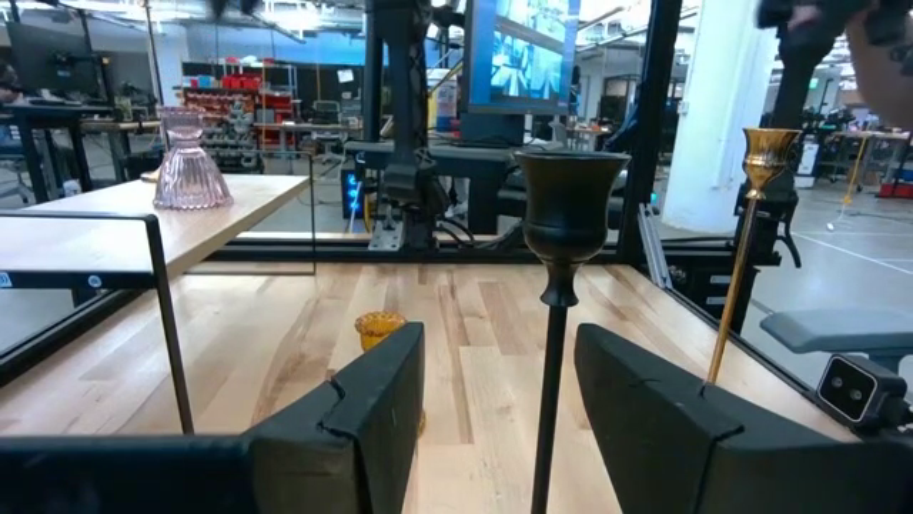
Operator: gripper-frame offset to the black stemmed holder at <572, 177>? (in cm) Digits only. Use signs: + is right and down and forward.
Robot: 2.1, -3.4, 3.1
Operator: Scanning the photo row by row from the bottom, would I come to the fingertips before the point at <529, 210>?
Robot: Yes.
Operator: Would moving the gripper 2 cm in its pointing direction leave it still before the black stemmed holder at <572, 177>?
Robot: Yes.
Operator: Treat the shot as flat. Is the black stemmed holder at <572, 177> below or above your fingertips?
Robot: Above.
